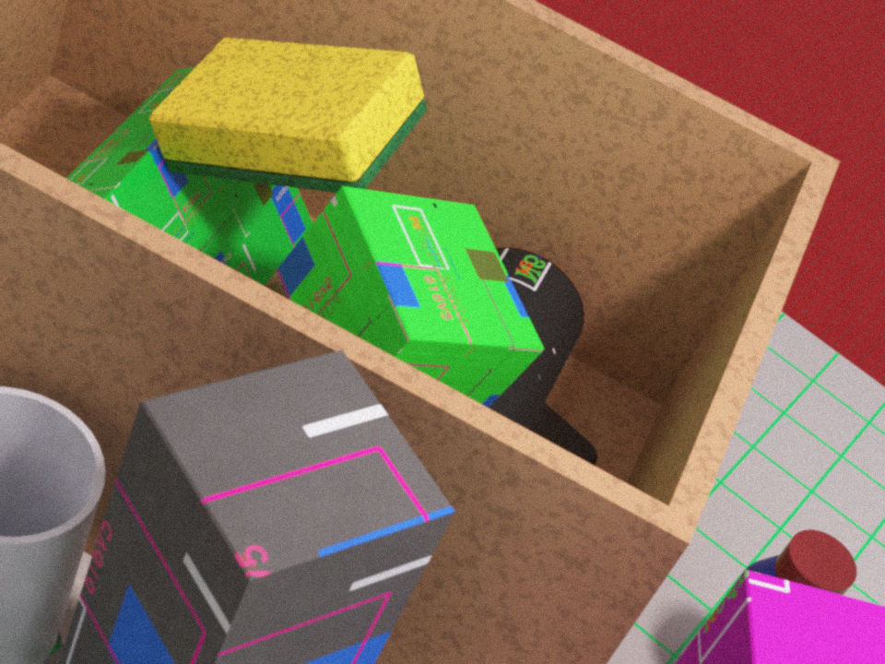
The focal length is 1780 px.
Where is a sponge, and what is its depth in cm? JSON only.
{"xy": [290, 114], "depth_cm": 73.0}
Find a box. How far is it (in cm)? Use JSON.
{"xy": [416, 288], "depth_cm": 69.8}
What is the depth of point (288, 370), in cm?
56.2
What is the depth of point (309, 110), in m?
0.729
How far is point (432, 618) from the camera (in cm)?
67.3
